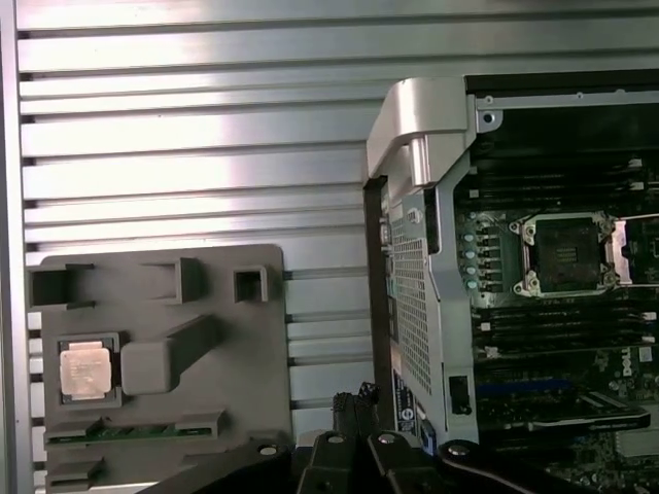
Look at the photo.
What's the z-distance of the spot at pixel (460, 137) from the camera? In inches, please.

8.5 in or so.

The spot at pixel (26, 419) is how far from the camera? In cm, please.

Estimated at 36.8 cm.

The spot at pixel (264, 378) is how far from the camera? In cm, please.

Estimated at 36.9 cm.

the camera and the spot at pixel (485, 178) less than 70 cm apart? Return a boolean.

true

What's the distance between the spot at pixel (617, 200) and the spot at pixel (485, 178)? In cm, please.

Around 12.4 cm, point to point.

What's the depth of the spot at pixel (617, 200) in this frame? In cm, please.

Its depth is about 36.7 cm.

